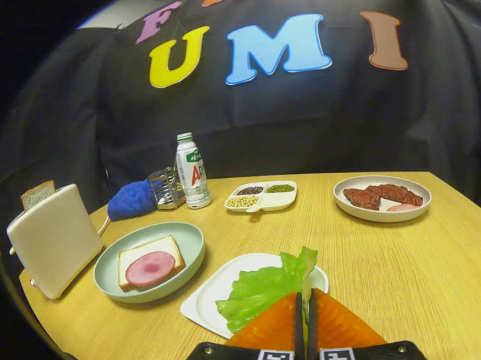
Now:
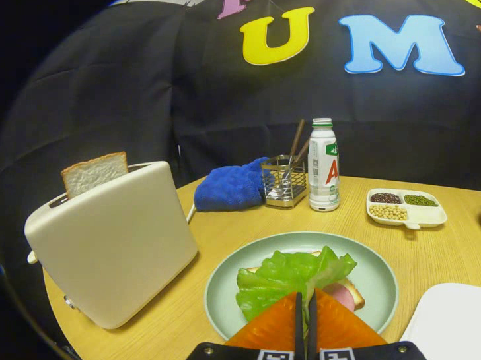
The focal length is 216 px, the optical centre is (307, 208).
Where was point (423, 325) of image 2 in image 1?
hidden
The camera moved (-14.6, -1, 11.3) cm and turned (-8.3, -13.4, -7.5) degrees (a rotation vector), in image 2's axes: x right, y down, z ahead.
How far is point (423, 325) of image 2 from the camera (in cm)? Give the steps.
Same point in image 1: hidden, so can't triangulate
Depth by eye ~ 17.2 cm
